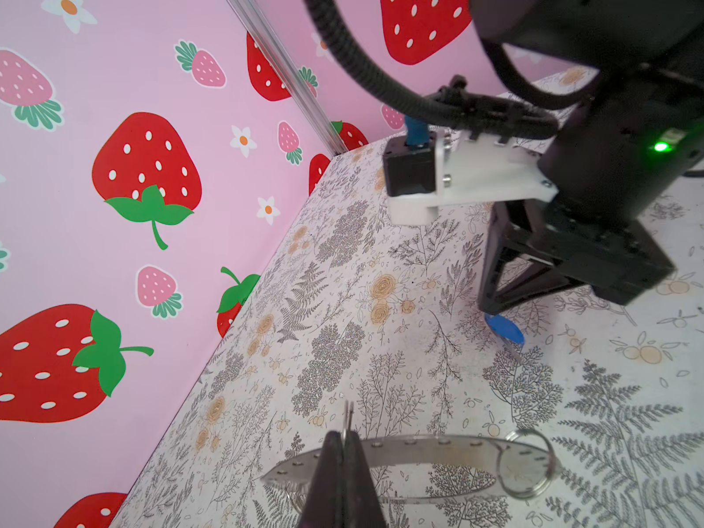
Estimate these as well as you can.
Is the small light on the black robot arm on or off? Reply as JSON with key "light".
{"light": "on"}
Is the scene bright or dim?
Bright
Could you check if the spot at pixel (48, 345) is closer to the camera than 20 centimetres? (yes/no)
No.
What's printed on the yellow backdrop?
It's pink, with strawberries and flowers.
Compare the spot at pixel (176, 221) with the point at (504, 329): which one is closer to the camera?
point at (504, 329)
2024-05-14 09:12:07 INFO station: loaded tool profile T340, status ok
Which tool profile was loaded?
The tool profile loaded was T340.
